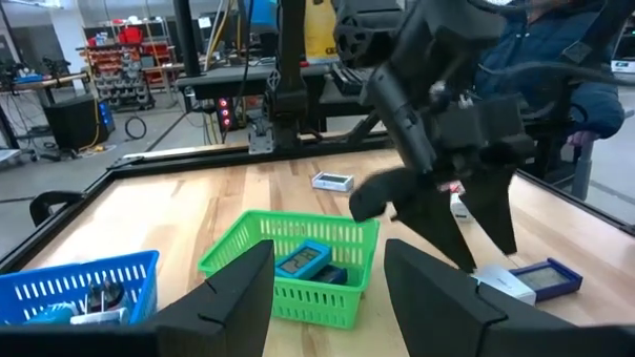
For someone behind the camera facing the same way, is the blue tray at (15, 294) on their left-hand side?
Yes.
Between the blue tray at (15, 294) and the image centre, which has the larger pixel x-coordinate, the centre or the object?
The centre.
